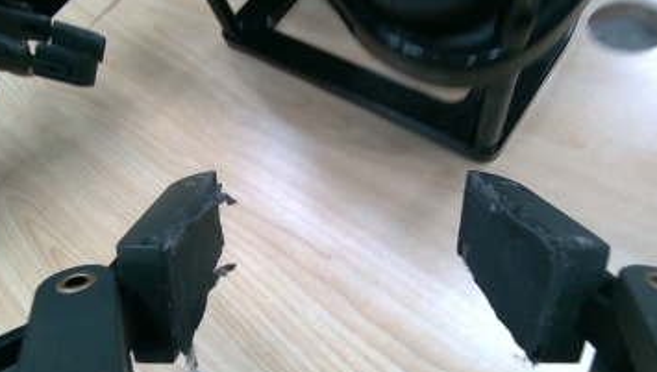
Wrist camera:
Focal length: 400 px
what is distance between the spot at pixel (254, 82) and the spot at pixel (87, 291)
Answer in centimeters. 31.4 cm
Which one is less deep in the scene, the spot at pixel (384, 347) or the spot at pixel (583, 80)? The spot at pixel (384, 347)
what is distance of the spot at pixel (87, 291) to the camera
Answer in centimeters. 6.2 cm
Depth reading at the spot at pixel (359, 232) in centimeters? 27.9 cm
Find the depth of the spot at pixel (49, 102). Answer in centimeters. 40.9 cm
